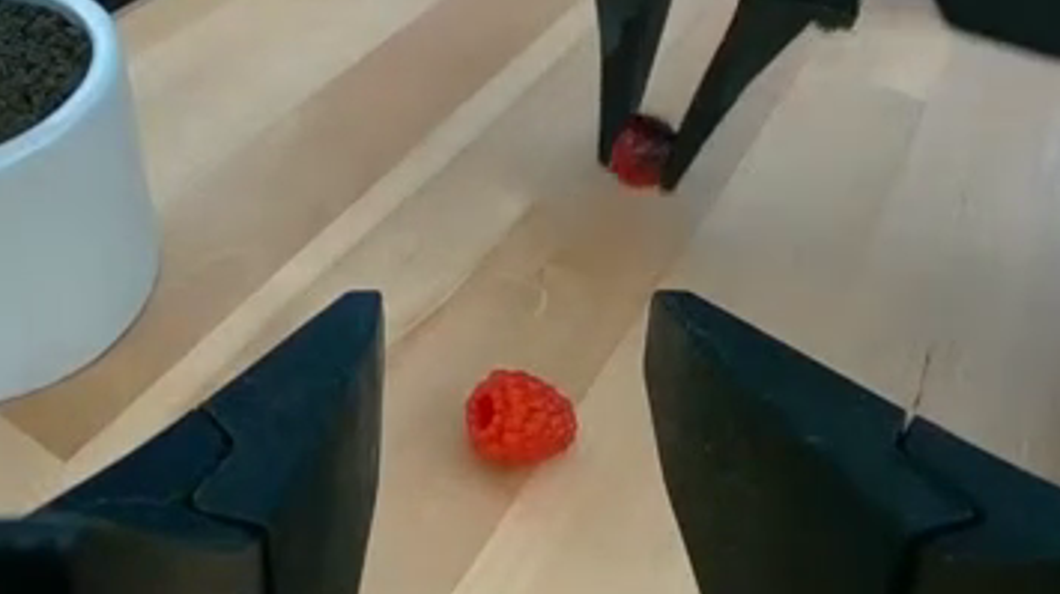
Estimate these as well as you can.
The width across the loose raspberry at column 524, row 416 works out to 3 centimetres.
